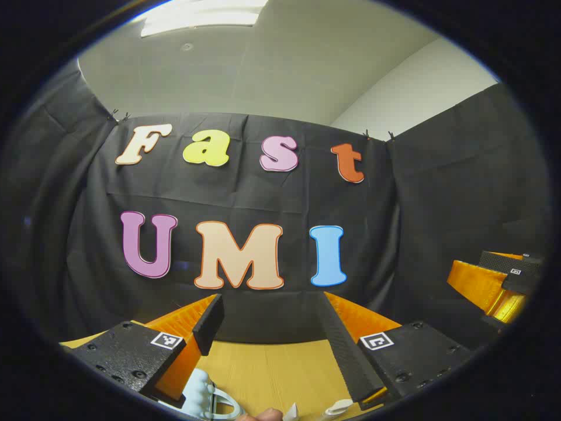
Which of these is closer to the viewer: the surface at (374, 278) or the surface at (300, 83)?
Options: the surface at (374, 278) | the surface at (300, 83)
the surface at (374, 278)
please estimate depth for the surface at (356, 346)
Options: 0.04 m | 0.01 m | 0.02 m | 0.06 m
0.06 m
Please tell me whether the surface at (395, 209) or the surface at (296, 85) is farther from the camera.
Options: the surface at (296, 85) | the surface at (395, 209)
the surface at (296, 85)
